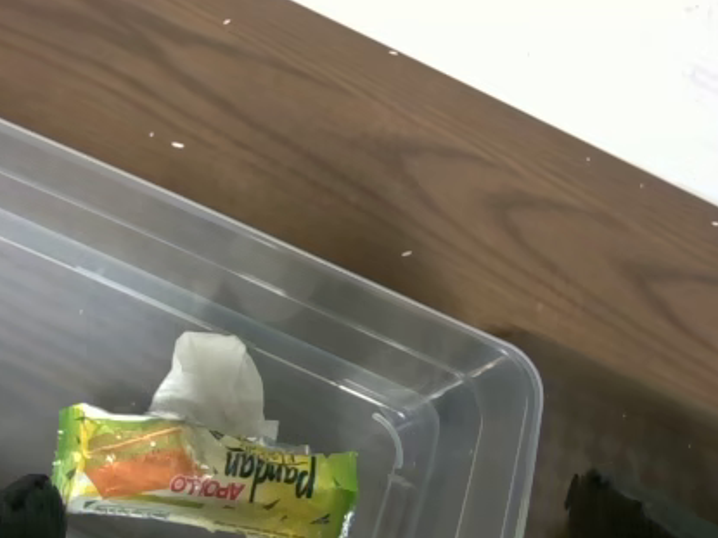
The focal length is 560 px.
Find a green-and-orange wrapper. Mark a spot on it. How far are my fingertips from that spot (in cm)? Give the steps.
Where the fingertips would meet: pixel (306, 503), depth: about 9.5 cm
Green-and-orange wrapper: pixel (144, 466), depth: about 24.2 cm
Ahead = object depth - fingertip depth = 24.2 - 9.5 = 14.7 cm
Right of the fingertips: about -7.2 cm
Down from the fingertips: about 3.6 cm
Distance = sqrt(ahead^2 + right^2 + down^2) = sqrt(14.7^2 + (-7.2)^2 + 3.6^2) = 16.8 cm
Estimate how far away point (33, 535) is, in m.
0.086
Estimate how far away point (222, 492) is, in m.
0.240
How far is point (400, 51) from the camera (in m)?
0.440
